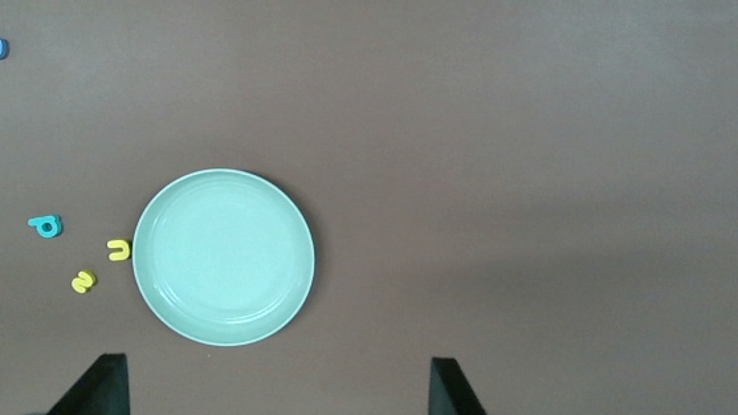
Looking down the gripper's axis, how far ahead of the tips is the round pale mint-green shallow plate @ x=224, y=247? Tell me briefly. Approximately 40.6 cm.
Where does the round pale mint-green shallow plate @ x=224, y=247 sit laterally compared with the fingertips? Tell me briefly. That's 8.9 cm to the left.
